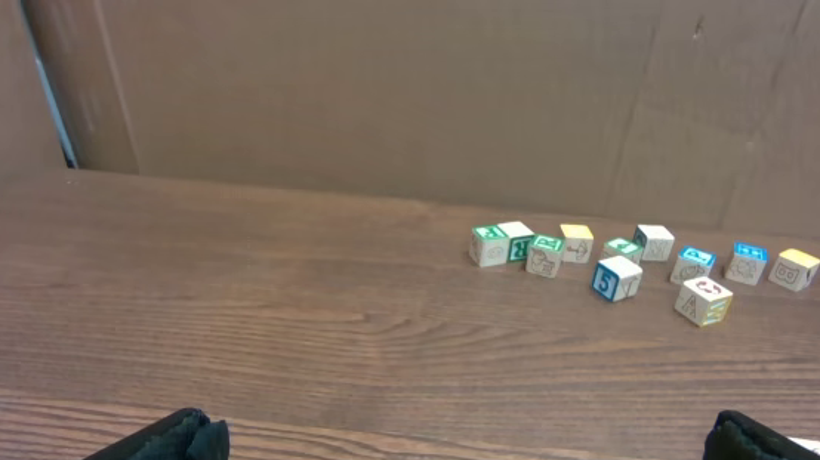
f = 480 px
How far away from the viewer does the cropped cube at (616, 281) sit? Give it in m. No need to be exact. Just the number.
0.44

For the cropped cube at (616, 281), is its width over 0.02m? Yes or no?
Yes.

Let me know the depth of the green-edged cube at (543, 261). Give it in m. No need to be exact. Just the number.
0.47

